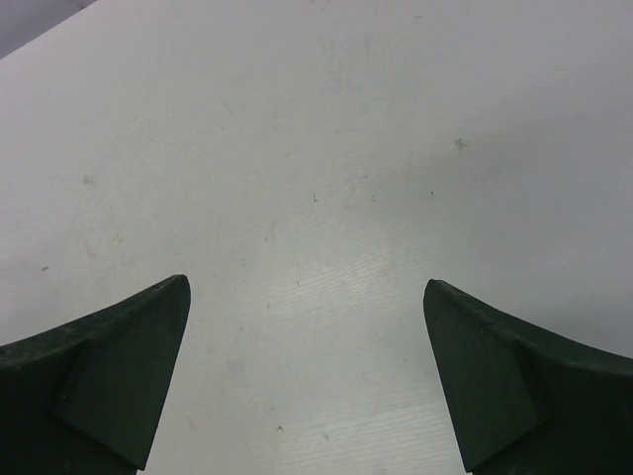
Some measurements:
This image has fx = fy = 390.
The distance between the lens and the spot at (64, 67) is 0.541 meters.
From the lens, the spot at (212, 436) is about 0.391 meters away.
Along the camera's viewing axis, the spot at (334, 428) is 0.351 meters out.
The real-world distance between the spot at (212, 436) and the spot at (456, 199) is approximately 0.331 meters.
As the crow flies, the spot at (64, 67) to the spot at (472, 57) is 0.535 meters.
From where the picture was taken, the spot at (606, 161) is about 0.308 meters away.
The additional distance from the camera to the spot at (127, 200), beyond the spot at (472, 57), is 0.115 meters.
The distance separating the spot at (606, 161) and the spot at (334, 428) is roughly 0.321 meters.
